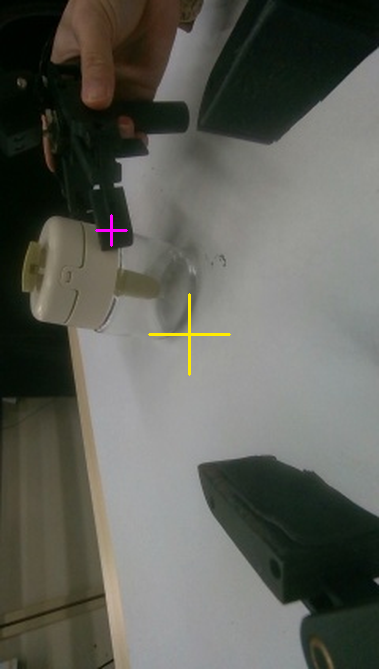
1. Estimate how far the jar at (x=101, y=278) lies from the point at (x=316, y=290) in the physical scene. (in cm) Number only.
13.9
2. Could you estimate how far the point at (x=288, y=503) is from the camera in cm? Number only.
6.8
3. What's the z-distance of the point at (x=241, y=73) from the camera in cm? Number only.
7.3
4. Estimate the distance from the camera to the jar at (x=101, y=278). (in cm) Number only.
23.6
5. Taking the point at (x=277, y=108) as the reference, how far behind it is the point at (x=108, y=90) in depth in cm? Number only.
13.2
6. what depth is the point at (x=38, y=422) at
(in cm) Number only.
169.3
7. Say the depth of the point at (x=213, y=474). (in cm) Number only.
8.2
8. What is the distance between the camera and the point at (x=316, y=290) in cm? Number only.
18.5
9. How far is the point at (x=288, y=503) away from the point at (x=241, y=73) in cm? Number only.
9.0
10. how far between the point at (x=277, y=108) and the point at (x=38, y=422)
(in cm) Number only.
185.2
